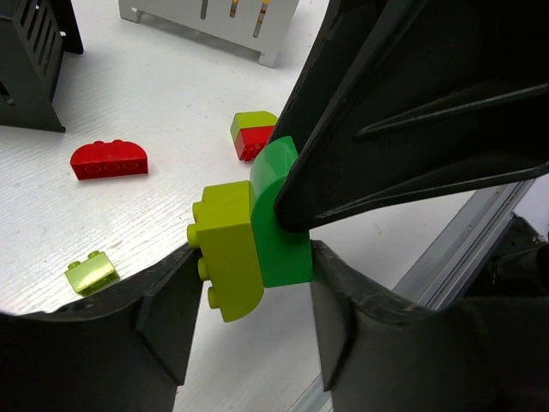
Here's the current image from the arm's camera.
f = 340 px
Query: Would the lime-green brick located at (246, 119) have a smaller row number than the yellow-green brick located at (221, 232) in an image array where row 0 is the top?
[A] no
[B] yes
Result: B
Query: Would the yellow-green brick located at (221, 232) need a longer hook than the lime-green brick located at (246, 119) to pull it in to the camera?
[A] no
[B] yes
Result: A
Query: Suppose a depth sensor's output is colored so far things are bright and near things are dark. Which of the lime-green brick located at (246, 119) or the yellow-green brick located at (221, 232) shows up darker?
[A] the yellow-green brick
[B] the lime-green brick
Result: A
